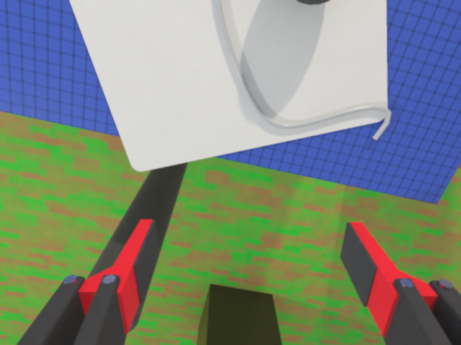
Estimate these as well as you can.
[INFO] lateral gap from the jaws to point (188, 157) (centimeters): left: 6.0
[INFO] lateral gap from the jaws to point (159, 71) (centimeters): left: 8.4
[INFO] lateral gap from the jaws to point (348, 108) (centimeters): right: 11.2
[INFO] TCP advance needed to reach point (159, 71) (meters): 0.180
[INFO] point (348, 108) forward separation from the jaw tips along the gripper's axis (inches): 7.3
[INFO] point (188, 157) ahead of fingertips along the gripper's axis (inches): 7.0
